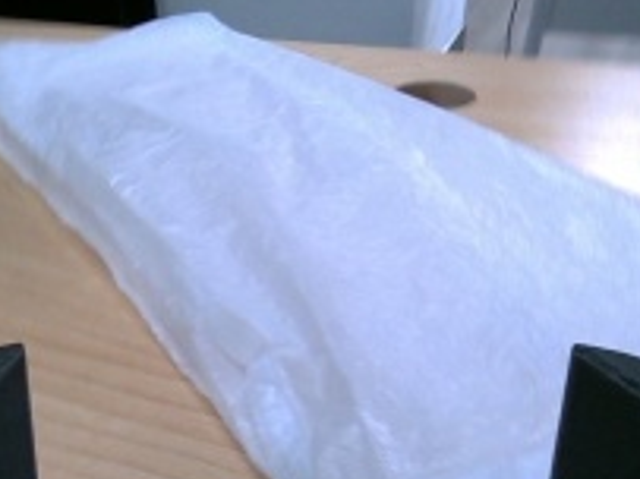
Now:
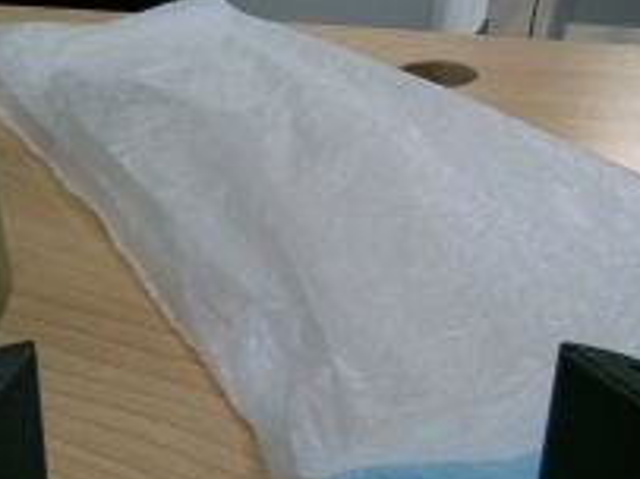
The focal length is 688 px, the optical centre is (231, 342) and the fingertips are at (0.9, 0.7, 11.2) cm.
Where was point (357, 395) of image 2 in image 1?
[385, 450]
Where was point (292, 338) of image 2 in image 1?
[314, 389]
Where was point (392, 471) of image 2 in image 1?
out of view
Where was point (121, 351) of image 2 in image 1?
[130, 400]
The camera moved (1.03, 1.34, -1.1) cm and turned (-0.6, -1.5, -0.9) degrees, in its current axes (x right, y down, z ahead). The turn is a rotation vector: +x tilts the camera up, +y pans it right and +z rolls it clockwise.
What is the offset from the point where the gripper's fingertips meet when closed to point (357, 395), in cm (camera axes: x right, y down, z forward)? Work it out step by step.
Same point in image 1: (385, 450)
Lens distortion: small
Corrected for the turn = (385, 450) rotated by (0.6, 1.5, 0.9) degrees = (402, 446)
Parallax in y = 446 − 395 = 51 px
Pixels from centre = 446 − 342 = 104 px
Depth = (focal length × move down − pixels from centre × move ahead) ÷ parallax = (688 × 1.34 − 104 × (-1.1)) ÷ 51 = (921.92 − (-114.4)) ÷ 51 = 1036.32 ÷ 51 = 20.3 cm
Right of the camera = (x − centre x) × depth ÷ focal length = (357 − 231) × 20.3 ÷ 688 = 3.7 cm
Down from the camera = (y − centre y) × depth ÷ focal length = (395 − 342) × 20.3 ÷ 688 = 1.6 cm
Offset = (right, down, depth) − fingertips = (3.7, 1.6, 20.3) − (0.9, 0.7, 11.2) = (2.8, 0.9, 9.1) cm
Is that point where the fingertips would close? no
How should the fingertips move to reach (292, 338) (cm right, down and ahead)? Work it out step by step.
Same point in image 1: (314, 389)
Lens distortion: small
Corrected for the turn = (314, 389) rotated by (0.6, 1.5, 0.9) degrees = (332, 383)
Parallax in y = 383 − 338 = 45 px
Pixels from centre = 383 − 342 = 41 px
Depth = (focal length × move down − pixels from centre × move ahead) ÷ parallax = (688 × 1.34 − 41 × (-1.1)) ÷ 45 = (921.92 − (-45.1)) ÷ 45 = 967.02 ÷ 45 = 21.5 cm
Right of the camera = (x − centre x) × depth ÷ focal length = (292 − 231) × 21.5 ÷ 688 = 1.9 cm
Down from the camera = (y − centre y) × depth ÷ focal length = (338 − 342) × 21.5 ÷ 688 = -0.1 cm
Offset = (right, down, depth) − fingertips = (1.9, -0.1, 21.5) − (0.9, 0.7, 11.2) = (1.0, -0.8, 10.3) cm
Is that point where the fingertips would close? no
